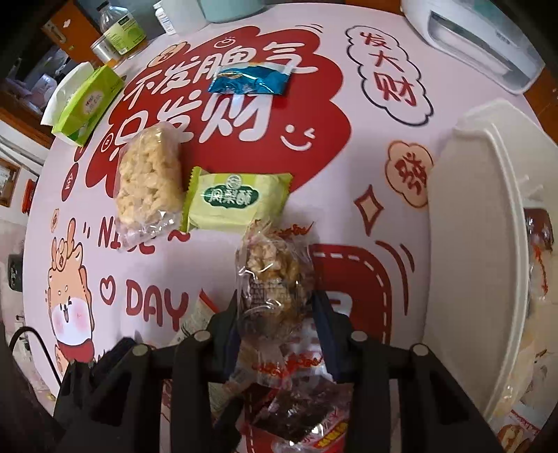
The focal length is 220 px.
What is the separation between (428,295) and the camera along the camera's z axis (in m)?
0.12

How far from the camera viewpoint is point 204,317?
12.8cm

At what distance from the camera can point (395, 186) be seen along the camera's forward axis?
0.13m

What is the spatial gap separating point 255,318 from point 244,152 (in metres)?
0.12

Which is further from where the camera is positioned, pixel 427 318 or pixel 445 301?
pixel 427 318

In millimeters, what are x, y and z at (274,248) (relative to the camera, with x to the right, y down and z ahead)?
(-2, 4, 100)

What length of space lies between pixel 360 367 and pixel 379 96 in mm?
207

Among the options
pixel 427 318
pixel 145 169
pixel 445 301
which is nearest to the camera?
pixel 445 301

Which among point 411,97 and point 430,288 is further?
point 411,97

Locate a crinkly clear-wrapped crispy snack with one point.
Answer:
[272,275]

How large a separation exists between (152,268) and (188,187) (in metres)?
0.07

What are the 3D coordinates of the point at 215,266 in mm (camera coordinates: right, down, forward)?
(-44, 18, 142)

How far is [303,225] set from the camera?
0.14 m

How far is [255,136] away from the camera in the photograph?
0.15 metres

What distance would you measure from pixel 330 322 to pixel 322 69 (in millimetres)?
222

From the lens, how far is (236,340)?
0.09 meters

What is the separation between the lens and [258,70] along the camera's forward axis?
0.15m

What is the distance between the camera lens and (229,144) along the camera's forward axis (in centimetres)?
15.7
